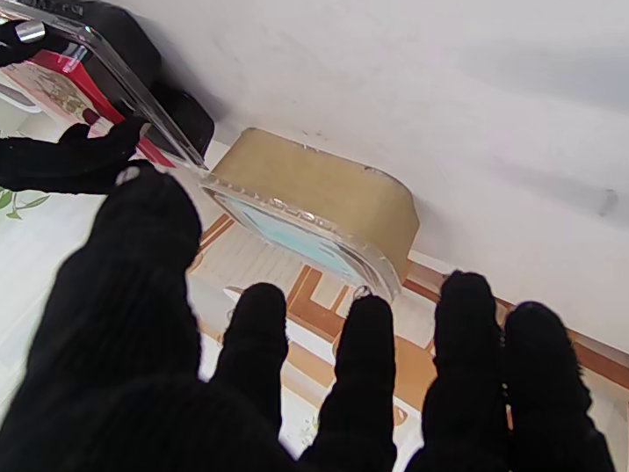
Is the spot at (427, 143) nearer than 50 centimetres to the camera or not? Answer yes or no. yes
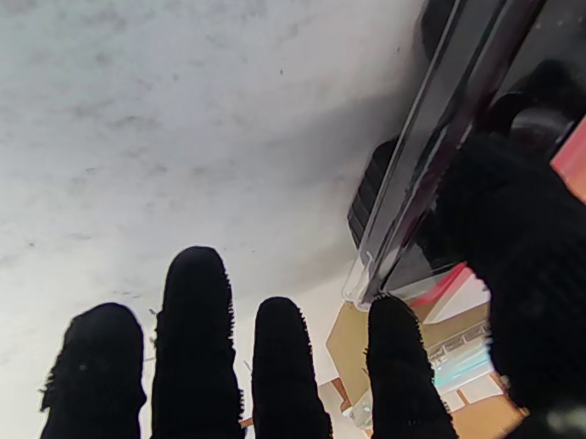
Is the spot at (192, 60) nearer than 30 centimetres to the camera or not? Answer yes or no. yes
